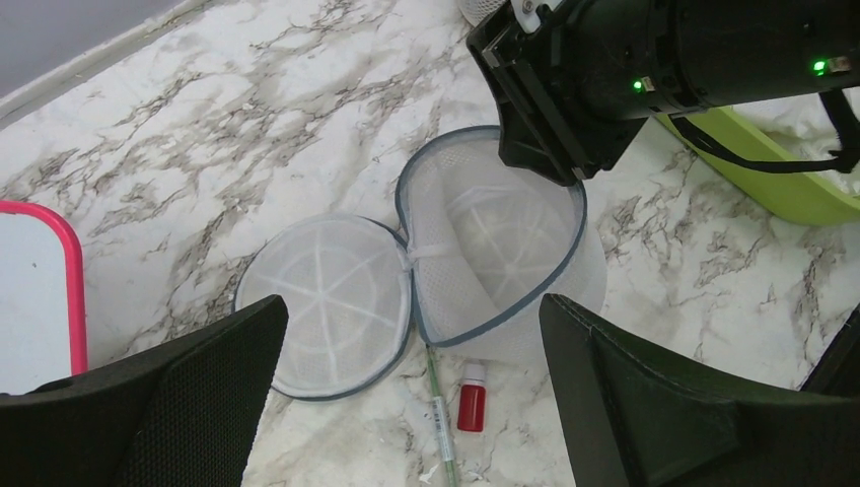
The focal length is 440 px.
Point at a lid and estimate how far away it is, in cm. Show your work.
Location: (333, 264)
Endpoints: (295, 224), (371, 383)
Size in pixels = √((371 − 295)² + (383 − 224)²) = 176 px
Actual size ≈ 15.9 cm
Depth = focal length × actual size / size in pixels = 440 × 15.9 / 176 = 39.8 cm
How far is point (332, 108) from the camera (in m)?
0.459
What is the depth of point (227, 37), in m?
0.490
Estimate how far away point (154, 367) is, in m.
0.083
